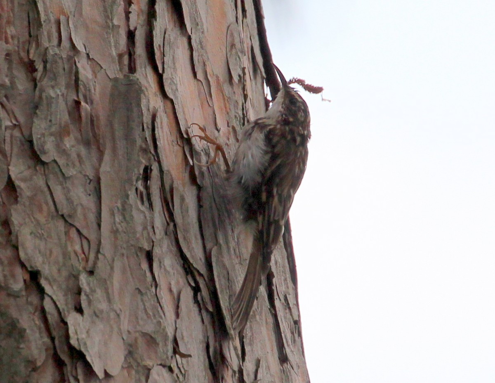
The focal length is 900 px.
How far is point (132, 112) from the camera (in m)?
0.315
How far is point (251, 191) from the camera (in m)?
0.420
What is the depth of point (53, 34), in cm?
31.2
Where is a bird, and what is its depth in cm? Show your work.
Location: (267, 185)
Edge pixels: (239, 332), (282, 74)
Apparent size = √((282 − 239)² + (332 − 74)²) = 262 px
Physical size ≈ 12.3 cm
Depth = focal length × physical size ÷ apparent size = 900 × 12.3 ÷ 262 = 42.3 cm
